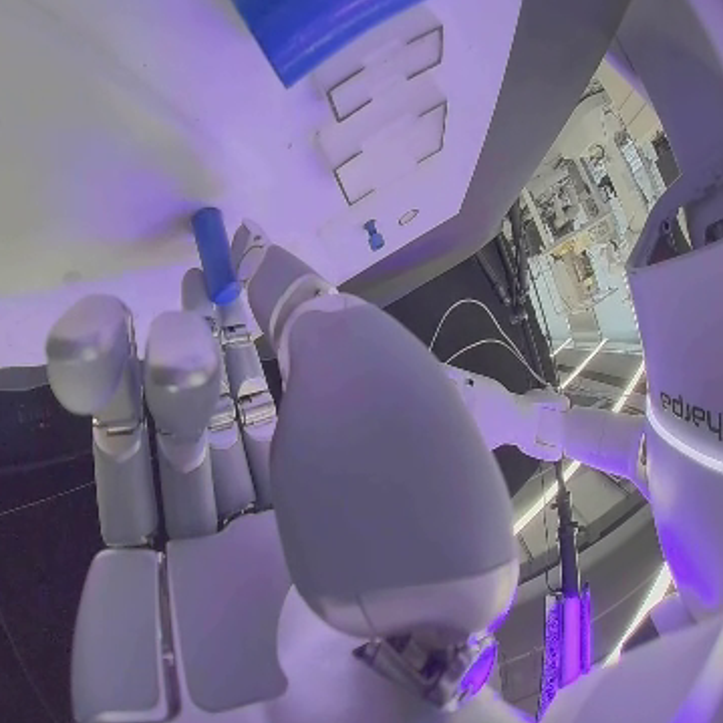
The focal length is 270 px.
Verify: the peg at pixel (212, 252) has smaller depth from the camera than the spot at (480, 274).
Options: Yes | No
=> Yes
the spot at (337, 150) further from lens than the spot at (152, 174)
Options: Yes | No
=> Yes
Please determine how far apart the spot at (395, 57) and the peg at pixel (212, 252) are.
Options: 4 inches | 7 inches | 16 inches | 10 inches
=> 4 inches
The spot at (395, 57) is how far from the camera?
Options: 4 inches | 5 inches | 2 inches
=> 4 inches
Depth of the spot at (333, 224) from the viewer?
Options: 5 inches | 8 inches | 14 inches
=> 8 inches
